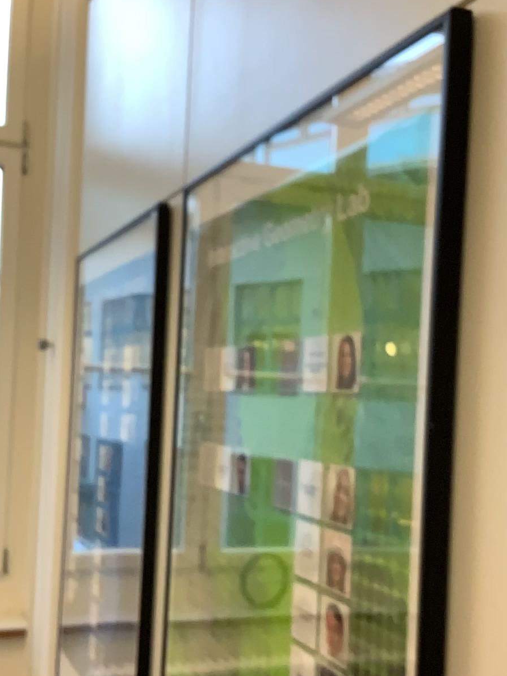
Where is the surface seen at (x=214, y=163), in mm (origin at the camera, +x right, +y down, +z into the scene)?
(-73, -325, 1734)

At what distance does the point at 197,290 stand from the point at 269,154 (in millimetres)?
366

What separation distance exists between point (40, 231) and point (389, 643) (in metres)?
2.46

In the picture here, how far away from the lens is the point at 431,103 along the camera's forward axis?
40.5 inches

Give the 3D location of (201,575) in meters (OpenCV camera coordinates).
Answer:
(-0.09, 0.42, 1.60)

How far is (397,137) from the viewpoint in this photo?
3.54 feet

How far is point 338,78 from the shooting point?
1265mm

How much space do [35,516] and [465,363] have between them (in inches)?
88.5

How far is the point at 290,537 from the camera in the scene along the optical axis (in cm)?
127

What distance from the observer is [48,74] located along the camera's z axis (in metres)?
3.25

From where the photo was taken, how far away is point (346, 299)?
3.89 feet

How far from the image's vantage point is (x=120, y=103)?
7.87 ft

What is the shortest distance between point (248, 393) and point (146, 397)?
57 centimetres

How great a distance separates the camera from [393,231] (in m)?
1.07

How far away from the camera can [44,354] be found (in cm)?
290

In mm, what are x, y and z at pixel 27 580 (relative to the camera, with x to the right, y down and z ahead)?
(-820, 879, 3295)
